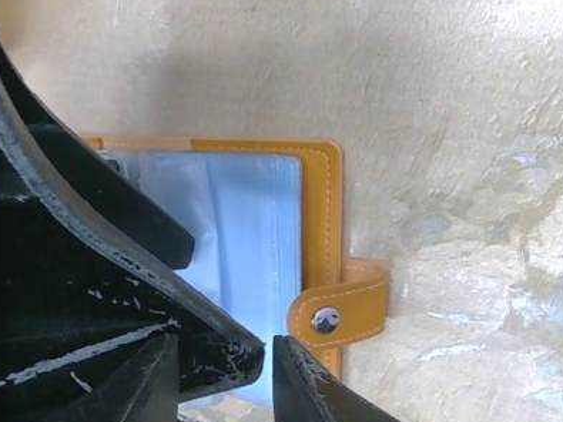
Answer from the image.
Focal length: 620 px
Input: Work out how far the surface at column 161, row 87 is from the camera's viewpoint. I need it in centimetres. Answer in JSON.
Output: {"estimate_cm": 24}
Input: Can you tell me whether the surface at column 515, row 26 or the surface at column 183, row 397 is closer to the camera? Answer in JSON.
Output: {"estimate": "surface at column 183, row 397"}
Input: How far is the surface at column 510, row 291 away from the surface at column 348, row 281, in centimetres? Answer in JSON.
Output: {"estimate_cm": 5}
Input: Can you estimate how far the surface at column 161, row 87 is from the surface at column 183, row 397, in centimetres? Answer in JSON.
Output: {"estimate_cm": 13}
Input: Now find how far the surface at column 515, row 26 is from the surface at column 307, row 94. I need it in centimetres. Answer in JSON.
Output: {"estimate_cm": 7}
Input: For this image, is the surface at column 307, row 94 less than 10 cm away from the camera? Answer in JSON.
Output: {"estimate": false}
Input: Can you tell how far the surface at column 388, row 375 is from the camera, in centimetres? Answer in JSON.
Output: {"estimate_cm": 22}
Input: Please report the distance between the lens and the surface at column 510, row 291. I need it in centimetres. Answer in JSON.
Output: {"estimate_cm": 20}
